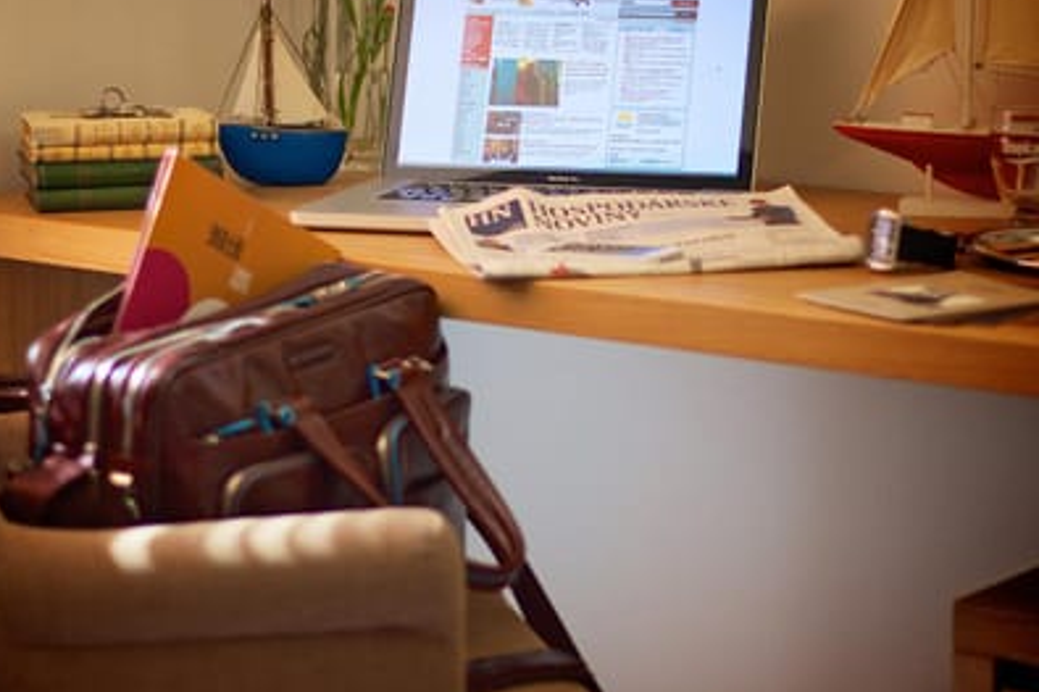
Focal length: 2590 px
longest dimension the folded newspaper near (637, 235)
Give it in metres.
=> approximately 0.38 m
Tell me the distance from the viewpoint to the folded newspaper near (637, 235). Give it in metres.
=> approximately 2.32 m
